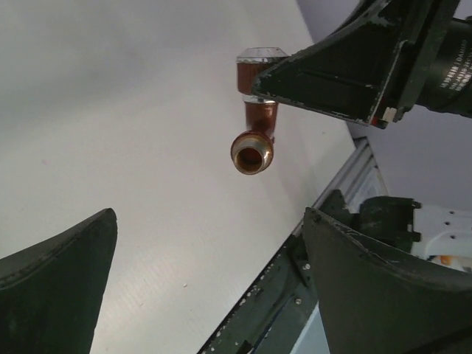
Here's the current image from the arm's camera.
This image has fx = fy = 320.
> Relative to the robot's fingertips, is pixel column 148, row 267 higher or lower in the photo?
In the photo, pixel column 148, row 267 appears lower than the robot's fingertips.
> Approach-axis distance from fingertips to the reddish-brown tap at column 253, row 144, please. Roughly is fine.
Roughly 6 cm ahead of the tips.
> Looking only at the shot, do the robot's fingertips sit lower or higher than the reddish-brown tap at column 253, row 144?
In the shot, the robot's fingertips appear lower than the reddish-brown tap at column 253, row 144.
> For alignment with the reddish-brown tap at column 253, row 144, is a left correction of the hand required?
No.
